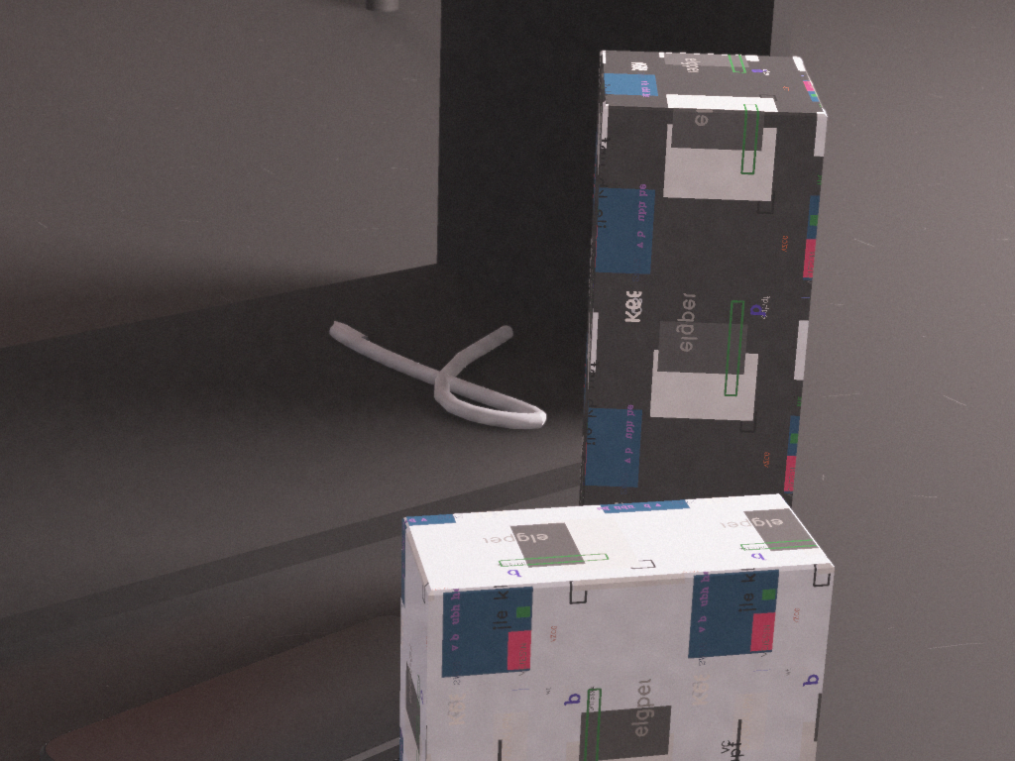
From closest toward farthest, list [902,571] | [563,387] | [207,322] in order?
[902,571] → [563,387] → [207,322]

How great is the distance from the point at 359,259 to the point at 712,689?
68.7 centimetres

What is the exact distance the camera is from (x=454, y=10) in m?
1.001

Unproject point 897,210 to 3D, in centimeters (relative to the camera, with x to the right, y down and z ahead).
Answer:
(23.4, -10.2, 120.9)

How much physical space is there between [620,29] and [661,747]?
51.5 centimetres

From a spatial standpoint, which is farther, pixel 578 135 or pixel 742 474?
pixel 578 135

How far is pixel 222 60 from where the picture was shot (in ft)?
4.964

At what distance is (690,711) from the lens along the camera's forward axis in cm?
43.5

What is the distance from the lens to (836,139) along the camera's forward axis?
4.451 feet

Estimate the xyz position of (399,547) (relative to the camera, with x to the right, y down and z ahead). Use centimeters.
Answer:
(-4.2, 6.4, 78.0)

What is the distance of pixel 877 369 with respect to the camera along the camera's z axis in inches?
38.13

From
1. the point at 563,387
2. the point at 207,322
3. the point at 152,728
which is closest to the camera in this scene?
the point at 152,728

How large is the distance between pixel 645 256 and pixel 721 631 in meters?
0.230

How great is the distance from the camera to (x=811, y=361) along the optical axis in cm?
97.6

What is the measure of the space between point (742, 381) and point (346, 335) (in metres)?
0.325

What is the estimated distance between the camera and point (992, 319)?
3.404ft

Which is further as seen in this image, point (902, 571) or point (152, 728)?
point (902, 571)

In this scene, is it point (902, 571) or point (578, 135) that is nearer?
point (902, 571)

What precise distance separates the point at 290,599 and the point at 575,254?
0.928 ft

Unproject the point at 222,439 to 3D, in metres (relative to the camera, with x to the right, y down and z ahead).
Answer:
(-0.119, 0.025, 0.843)

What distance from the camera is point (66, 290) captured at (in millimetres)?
1037

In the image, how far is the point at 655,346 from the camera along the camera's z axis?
65.1cm

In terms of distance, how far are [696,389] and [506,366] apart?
0.916ft
